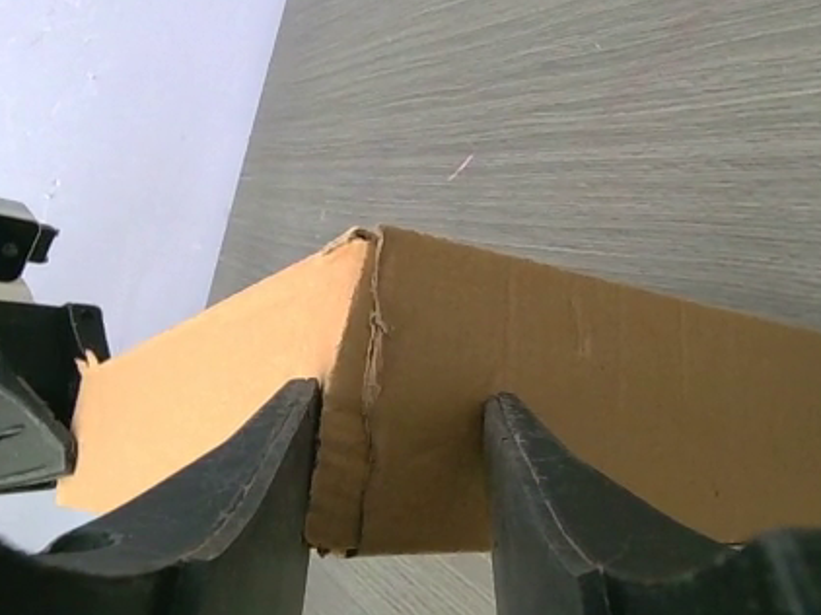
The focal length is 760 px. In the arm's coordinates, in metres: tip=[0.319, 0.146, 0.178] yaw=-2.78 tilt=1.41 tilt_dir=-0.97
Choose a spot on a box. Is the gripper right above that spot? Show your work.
Box: pixel (629, 407)
Spot straight below the gripper: (403, 400)
Error right in the picture ~ 0.009 m
Error up in the picture ~ 0.006 m
Picture right, in the arm's axes = (cos(yaw), sin(yaw)) = (cos(-2.78), sin(-2.78)) = (-0.935, -0.354)
Picture up, in the arm's axes = (-sin(yaw), cos(yaw)) = (0.354, -0.935)
Move = error right * picture right + error up * picture up = 0.009 * (-0.935, -0.354) + 0.006 * (0.354, -0.935) = (-0.006, -0.009) m
New position = tip + move = (0.319, 0.146) + (-0.006, -0.009) = (0.313, 0.137) m
Length of the move = sqrt((-0.006)**2 + (-0.009)**2) = 0.011 m
Lined up (within 0.02 m)? 0.011 < 0.02, so yes
